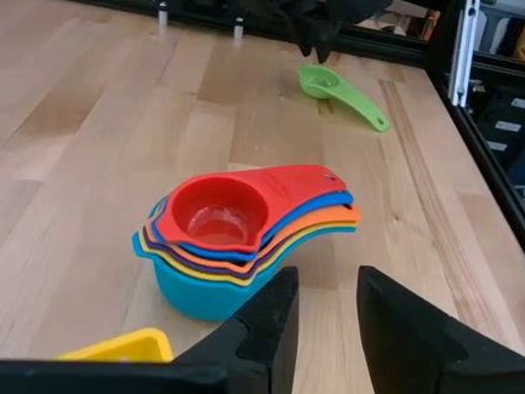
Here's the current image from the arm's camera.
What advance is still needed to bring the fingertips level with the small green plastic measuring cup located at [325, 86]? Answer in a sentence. Along where the gripper points, the separation between its tips and the small green plastic measuring cup located at [325, 86] is 404 millimeters.
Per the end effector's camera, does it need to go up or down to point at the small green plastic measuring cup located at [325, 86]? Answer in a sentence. In image space, the end effector points at the small green plastic measuring cup located at [325, 86] after moving up.
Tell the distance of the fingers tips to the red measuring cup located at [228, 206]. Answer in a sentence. From the fingertips, the distance to the red measuring cup located at [228, 206] comes to 159 millimeters.
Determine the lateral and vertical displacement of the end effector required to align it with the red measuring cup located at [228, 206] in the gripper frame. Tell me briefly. Go 51 millimeters left and 29 millimeters down.
